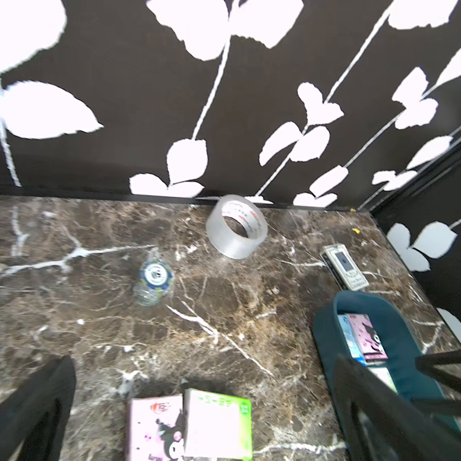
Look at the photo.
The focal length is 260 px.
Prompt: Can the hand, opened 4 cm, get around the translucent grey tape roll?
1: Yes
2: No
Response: 2

